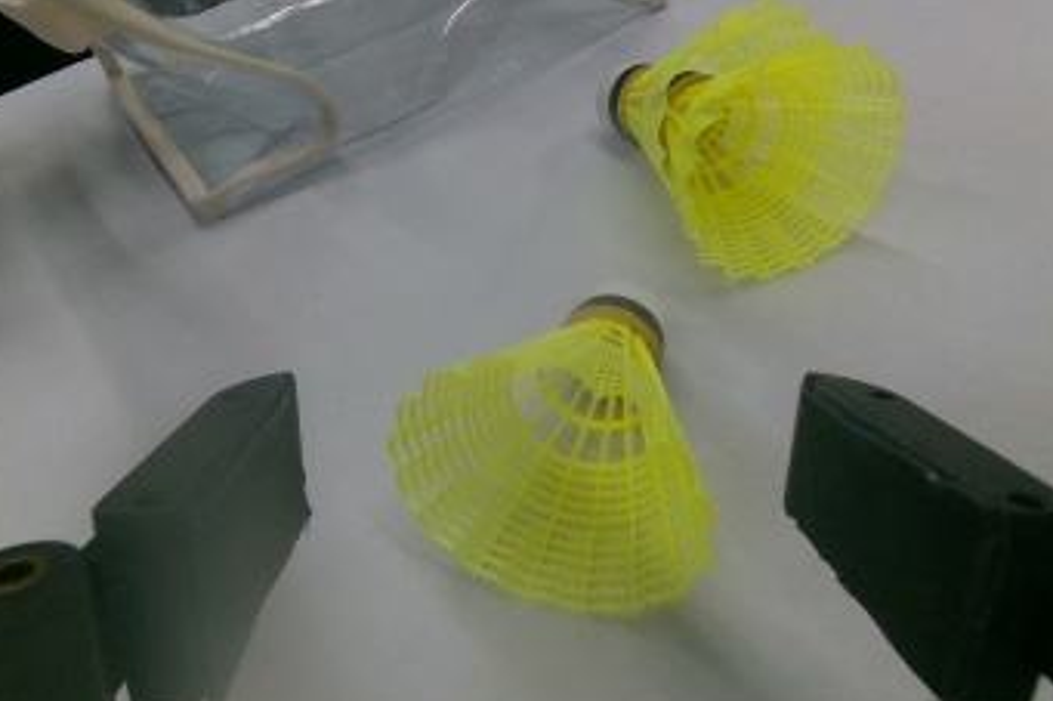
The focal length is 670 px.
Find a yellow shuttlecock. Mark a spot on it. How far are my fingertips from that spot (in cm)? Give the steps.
Where the fingertips would meet: at (537, 405), depth ~ 11.2 cm
Yellow shuttlecock: at (551, 483), depth ~ 16.1 cm
Ahead = object depth - fingertip depth = 16.1 - 11.2 = 4.9 cm
Right of the fingertips ~ 0.7 cm
Down from the fingertips ~ 2.2 cm
Total distance = sqrt(ahead**2 + right**2 + down**2) = sqrt(4.9**2 + 0.7**2 + 2.2**2) = 5.4 cm
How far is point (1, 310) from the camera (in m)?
0.270
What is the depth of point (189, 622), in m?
0.063
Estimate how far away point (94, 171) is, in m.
0.334
